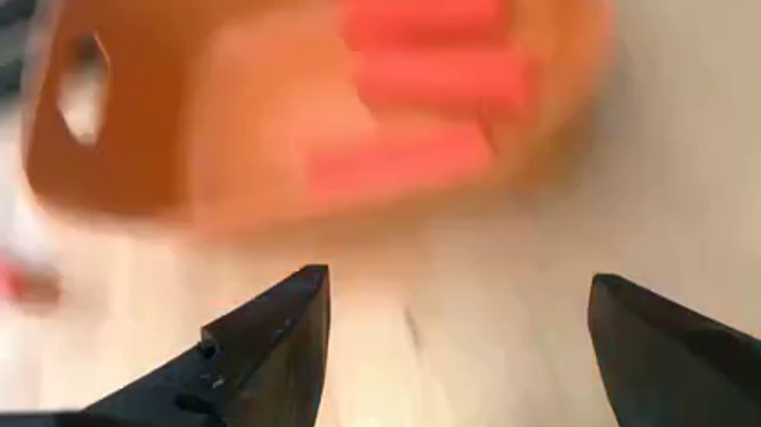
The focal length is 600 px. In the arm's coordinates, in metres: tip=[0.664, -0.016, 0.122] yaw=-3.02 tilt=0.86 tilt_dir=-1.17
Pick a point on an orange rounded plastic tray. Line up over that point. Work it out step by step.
Orange rounded plastic tray: pixel (131, 162)
Going straight down, the gripper lands at: (552, 389)
Error right in the image ≈ -0.155 m
Error up in the image ≈ 0.089 m
Image right, in the arm's axes = (cos(yaw), sin(yaw)) = (cos(-3.02), sin(-3.02)) = (-0.993, -0.121)
Image up, in the arm's axes = (-sin(yaw), cos(yaw)) = (0.121, -0.993)
Move = error right × image right + error up × image up = -0.155 × (-0.993, -0.121) + 0.089 × (0.121, -0.993) = (0.165, -0.070) m
New position = tip + move = (0.664, -0.016) + (0.165, -0.070) = (0.829, -0.086) m
Length of the move = √(0.165² + (-0.070)²) = 0.179 m
Already lined up (within 0.02 m)? 0.179 ≥ 0.02, so no
